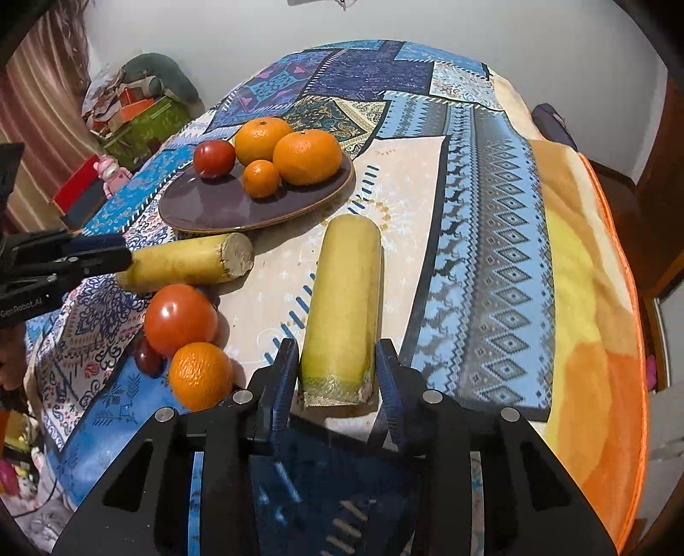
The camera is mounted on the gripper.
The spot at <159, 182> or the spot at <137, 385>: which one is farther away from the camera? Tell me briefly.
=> Probably the spot at <159, 182>.
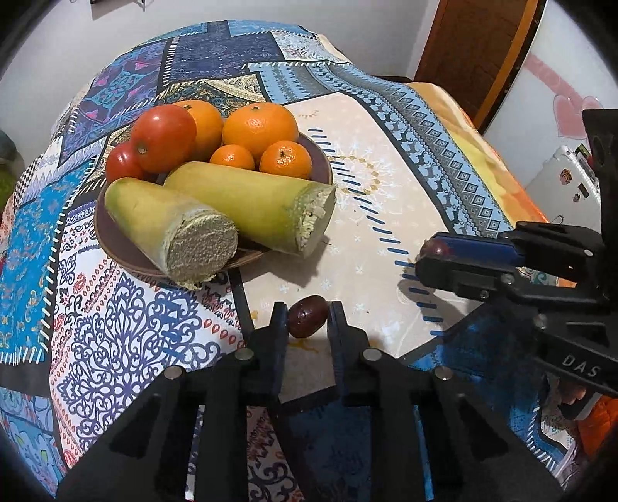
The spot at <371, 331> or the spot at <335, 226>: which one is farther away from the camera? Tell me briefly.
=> Probably the spot at <335, 226>.
